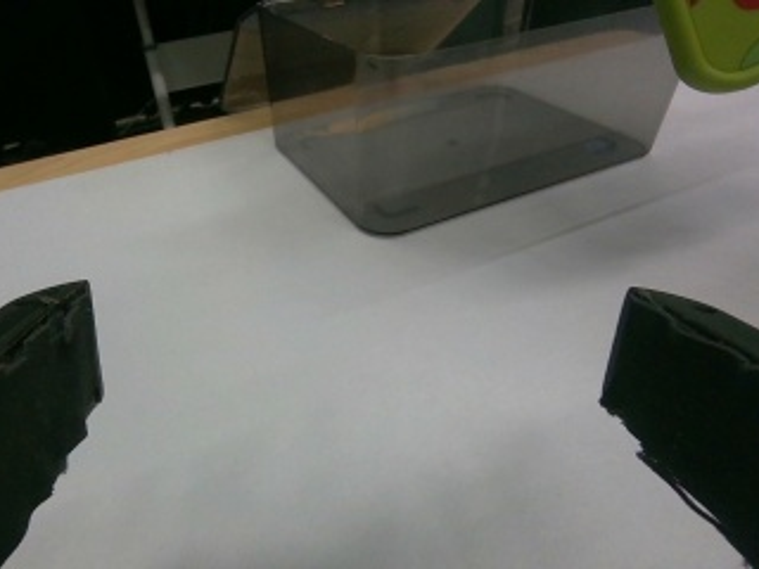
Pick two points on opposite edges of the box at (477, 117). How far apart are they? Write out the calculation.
Physical span ≈ 25.4 cm
Opposite edges: (273, 117), (662, 117)
Span in the image = 662 − 273 = 389 px
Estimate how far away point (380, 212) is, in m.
0.284
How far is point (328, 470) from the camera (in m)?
0.186
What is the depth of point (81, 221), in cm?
33.1
